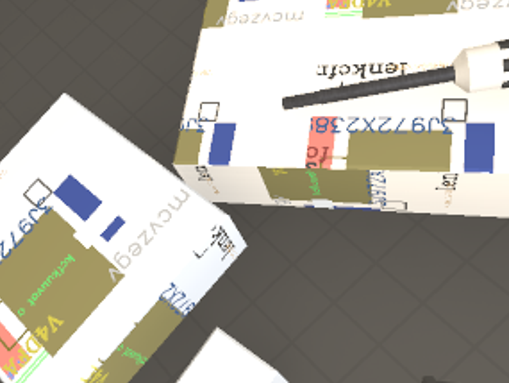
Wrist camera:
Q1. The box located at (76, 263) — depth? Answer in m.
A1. 0.178 m.

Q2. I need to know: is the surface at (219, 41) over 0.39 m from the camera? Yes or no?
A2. No.

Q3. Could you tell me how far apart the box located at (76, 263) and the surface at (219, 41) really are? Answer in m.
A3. 0.082 m.

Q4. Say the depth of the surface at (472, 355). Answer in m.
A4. 0.174 m.

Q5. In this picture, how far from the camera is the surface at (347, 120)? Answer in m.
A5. 0.177 m.

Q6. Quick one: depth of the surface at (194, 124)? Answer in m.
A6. 0.187 m.

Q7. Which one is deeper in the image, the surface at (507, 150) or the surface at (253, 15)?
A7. The surface at (253, 15).

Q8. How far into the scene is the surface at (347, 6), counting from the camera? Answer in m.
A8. 0.194 m.

